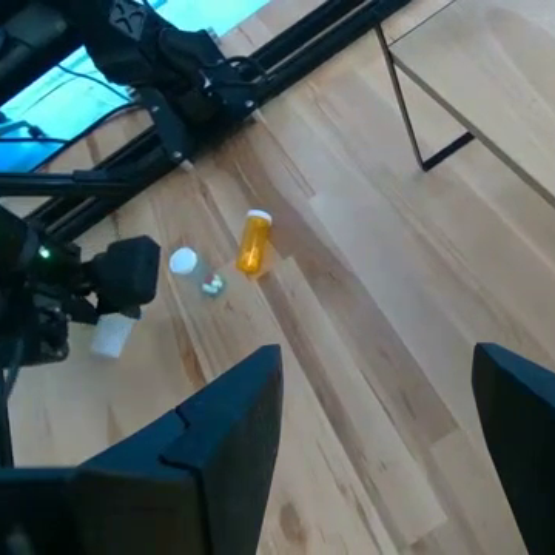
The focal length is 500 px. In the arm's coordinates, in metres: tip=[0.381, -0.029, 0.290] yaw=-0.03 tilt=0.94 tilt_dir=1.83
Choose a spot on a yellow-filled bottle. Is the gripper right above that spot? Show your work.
Yellow-filled bottle: pixel (258, 218)
Spot straight below the gripper: (507, 503)
Offset right in the picture ≈ -0.198 m
Offset up in the picture ≈ 0.271 m
Picture right, in the arm's axes = (cos(yaw), sin(yaw)) = (cos(-0.03), sin(-0.03)) = (1.000, -0.030)
Picture up, in the arm's axes = (-sin(yaw), cos(yaw)) = (0.030, 1.000)
Move = offset right * picture right + offset up * picture up = -0.198 * (1.000, -0.030) + 0.271 * (0.030, 1.000) = (-0.190, 0.277) m
Target = tip + move = (0.381, -0.029) + (-0.190, 0.277) = (0.191, 0.248) m
Length of the move = sqrt((-0.190)^2 + 0.277^2) = 0.336 m
Lined up (within 0.02 m)? 0.336 >= 0.02, so no
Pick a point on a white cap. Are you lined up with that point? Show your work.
White cap: pixel (182, 259)
Spot straight below the gripper: (507, 503)
Offset right in the picture ≈ -0.253 m
Offset up in the picture ≈ 0.211 m
Picture right, in the arm's axes = (cos(yaw), sin(yaw)) = (cos(-0.03), sin(-0.03)) = (1.000, -0.030)
Picture up, in the arm's axes = (-sin(yaw), cos(yaw)) = (0.030, 1.000)
Move = offset right * picture right + offset up * picture up = -0.253 * (1.000, -0.030) + 0.211 * (0.030, 1.000) = (-0.247, 0.219) m
Target = tip + move = (0.381, -0.029) + (-0.247, 0.219) = (0.134, 0.190) m
Length of the move = sqrt((-0.247)^2 + 0.219^2) = 0.330 m
Lined up (within 0.02 m)? 0.330 >= 0.02, so no
